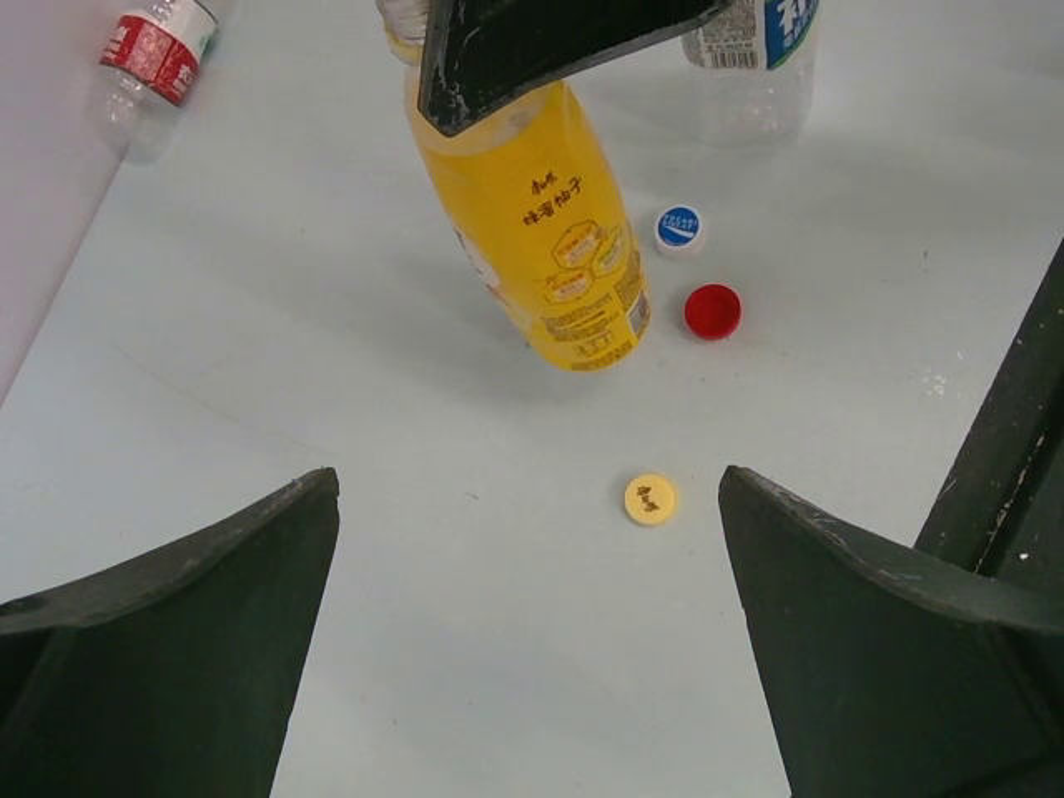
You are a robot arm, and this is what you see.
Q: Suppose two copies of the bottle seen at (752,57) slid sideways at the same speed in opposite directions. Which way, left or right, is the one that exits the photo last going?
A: Left
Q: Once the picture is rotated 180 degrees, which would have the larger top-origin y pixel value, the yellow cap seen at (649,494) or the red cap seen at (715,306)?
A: The red cap
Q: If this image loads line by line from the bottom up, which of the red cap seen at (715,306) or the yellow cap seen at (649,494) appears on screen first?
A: The yellow cap
